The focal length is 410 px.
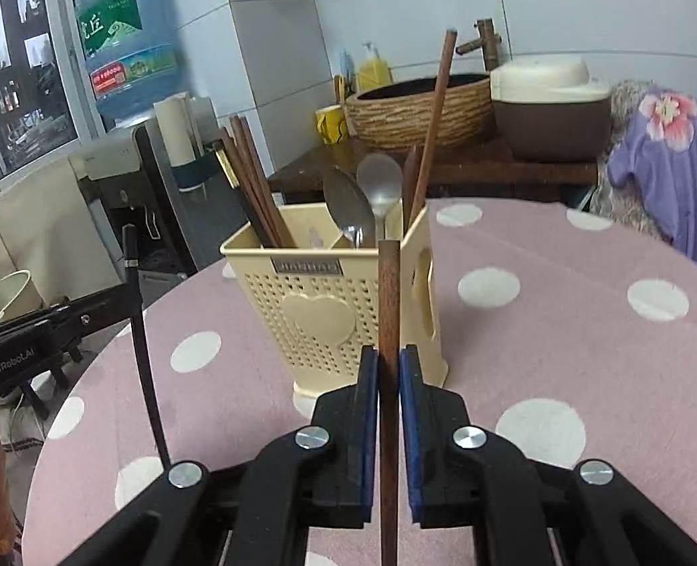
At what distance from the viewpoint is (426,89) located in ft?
3.416

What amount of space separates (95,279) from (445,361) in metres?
1.145

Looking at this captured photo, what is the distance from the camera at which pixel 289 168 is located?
1.064 m

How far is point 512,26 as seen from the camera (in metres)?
0.913

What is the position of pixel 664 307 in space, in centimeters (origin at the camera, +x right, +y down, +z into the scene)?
(30.5, 3.0, 31.3)

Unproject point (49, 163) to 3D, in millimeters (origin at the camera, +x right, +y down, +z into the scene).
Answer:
(-879, -321, 921)

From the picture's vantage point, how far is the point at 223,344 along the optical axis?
0.461 meters

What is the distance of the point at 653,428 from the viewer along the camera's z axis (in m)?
0.225

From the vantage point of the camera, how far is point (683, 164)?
1.665 feet

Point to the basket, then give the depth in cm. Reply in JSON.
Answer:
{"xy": [321, 317], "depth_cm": 28.5}

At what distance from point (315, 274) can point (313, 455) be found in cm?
19.0

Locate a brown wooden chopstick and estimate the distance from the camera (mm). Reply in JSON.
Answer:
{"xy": [388, 291], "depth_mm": 130}

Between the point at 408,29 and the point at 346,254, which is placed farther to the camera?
the point at 408,29

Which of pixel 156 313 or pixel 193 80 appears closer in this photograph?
pixel 156 313

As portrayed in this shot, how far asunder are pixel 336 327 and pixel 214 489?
21.7 cm

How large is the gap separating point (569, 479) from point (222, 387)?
15.06 inches

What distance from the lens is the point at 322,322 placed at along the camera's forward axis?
0.944 feet

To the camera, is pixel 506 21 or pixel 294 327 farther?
pixel 506 21

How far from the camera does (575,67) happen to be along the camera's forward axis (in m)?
0.573
